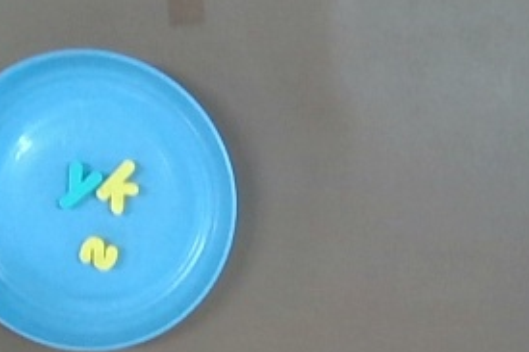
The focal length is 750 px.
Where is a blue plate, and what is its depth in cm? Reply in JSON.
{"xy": [56, 120], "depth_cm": 49.6}
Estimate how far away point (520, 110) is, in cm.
50.9
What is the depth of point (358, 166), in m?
0.513
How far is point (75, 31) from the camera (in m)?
0.492
